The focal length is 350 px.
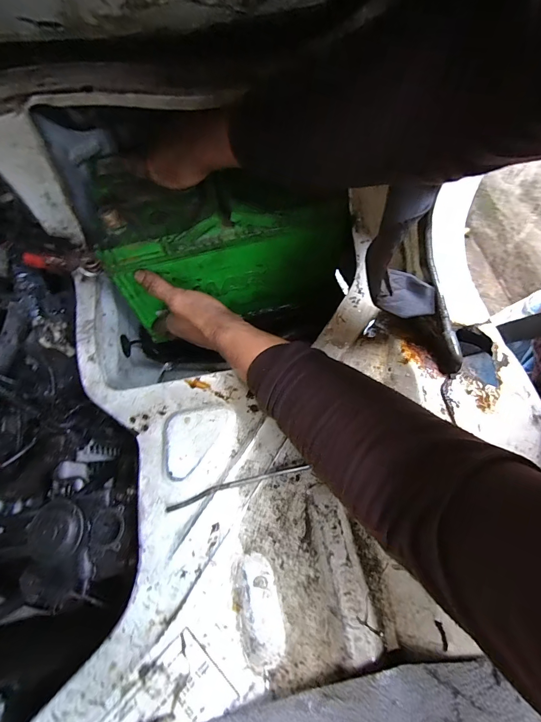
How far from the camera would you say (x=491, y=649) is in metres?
0.184

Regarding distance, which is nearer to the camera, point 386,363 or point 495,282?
point 386,363

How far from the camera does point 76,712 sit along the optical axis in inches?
11.27

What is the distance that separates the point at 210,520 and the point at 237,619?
0.087 m

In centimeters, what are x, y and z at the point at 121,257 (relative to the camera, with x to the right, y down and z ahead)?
(-16.7, -11.6, 39.1)

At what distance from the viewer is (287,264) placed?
1.553 ft

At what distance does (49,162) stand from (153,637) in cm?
48.2

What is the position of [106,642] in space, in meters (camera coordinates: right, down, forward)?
(-0.143, 0.244, 0.303)

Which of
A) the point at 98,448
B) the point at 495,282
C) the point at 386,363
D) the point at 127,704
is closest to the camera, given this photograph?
the point at 127,704

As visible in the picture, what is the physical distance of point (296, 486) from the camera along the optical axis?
366 mm

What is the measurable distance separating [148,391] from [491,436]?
37.1 cm

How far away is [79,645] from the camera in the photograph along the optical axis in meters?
0.626

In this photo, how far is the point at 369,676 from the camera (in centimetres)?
28.9

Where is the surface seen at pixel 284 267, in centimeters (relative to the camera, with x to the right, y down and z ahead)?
(1.9, -12.8, 47.8)

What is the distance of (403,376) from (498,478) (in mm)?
186

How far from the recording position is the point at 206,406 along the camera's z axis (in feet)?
1.320

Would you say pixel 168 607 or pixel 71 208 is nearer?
pixel 168 607

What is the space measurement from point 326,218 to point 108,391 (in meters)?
0.330

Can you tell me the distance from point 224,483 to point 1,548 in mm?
480

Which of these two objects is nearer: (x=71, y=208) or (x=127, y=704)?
(x=127, y=704)

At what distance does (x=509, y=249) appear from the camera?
1291 mm

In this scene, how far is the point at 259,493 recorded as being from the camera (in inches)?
14.28

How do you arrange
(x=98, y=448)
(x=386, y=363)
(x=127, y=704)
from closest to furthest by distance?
(x=127, y=704) → (x=386, y=363) → (x=98, y=448)
